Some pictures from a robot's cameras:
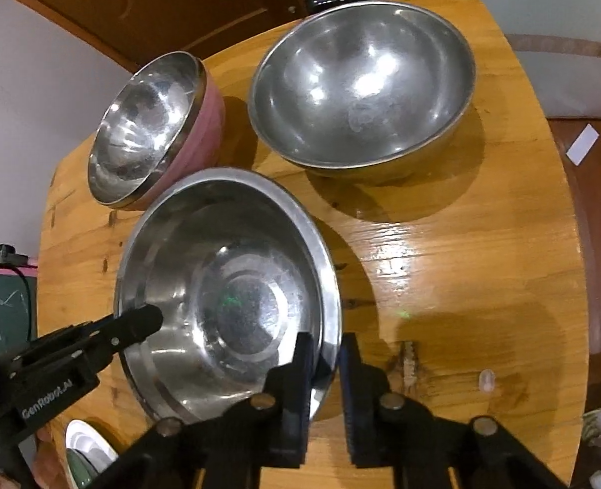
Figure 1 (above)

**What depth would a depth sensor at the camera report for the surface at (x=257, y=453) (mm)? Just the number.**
63

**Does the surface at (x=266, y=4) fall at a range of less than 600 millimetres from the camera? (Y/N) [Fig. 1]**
N

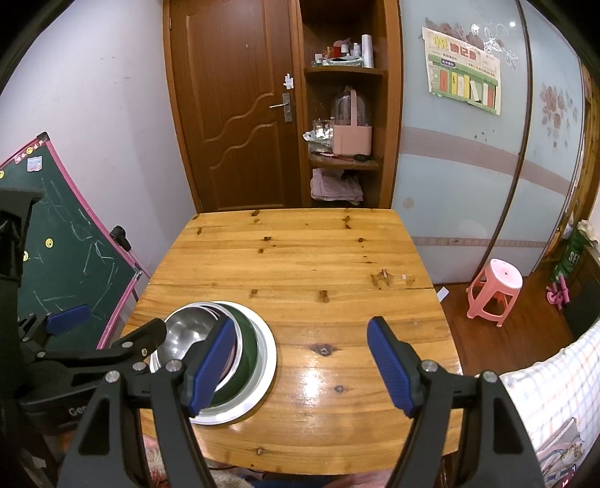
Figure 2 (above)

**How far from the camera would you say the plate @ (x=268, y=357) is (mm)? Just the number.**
327

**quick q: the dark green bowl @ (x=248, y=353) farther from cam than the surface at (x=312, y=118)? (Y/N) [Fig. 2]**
N

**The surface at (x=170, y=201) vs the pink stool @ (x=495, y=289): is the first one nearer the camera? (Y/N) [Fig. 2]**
N

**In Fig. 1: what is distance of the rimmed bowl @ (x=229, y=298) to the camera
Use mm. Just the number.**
190

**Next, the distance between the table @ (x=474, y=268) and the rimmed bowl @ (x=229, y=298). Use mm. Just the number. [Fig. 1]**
146

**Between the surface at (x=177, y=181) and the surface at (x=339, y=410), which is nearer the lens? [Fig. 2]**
surface at (x=339, y=410)

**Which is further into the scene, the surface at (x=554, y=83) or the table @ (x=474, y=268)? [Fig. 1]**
surface at (x=554, y=83)

